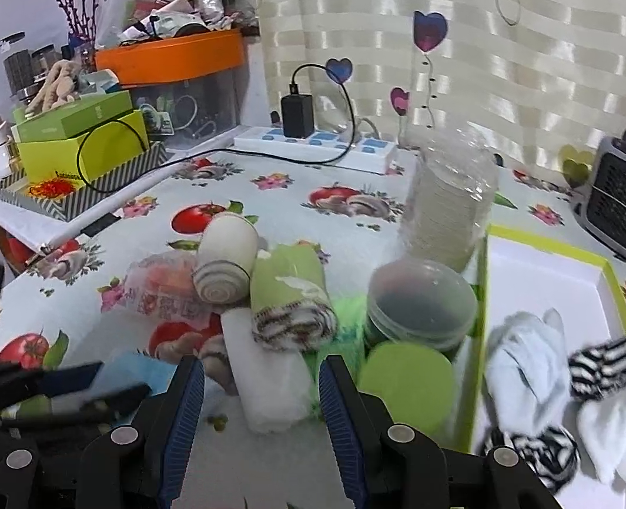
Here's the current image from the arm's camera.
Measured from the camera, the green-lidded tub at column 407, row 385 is 15.9 cm away.
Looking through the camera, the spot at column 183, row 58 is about 50.8 cm away.
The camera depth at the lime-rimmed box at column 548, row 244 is 31.1 cm.
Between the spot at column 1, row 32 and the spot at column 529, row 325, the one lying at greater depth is the spot at column 1, row 32.
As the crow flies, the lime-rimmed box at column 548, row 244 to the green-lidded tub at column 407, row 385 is 25.8 cm.
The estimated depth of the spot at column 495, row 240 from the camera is 33.3 cm.
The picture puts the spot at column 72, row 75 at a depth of 67.4 cm.
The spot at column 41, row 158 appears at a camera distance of 50.1 cm.
